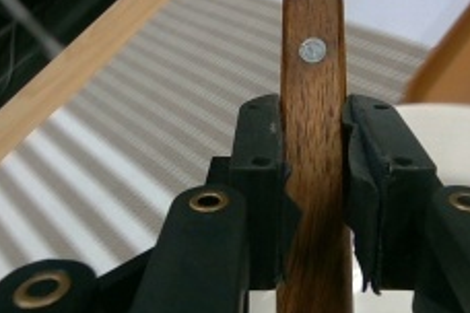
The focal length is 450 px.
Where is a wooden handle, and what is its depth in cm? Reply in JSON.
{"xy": [316, 311], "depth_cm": 9.1}
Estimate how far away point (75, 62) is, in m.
0.37
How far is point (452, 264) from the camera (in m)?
0.07
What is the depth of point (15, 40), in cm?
147.7
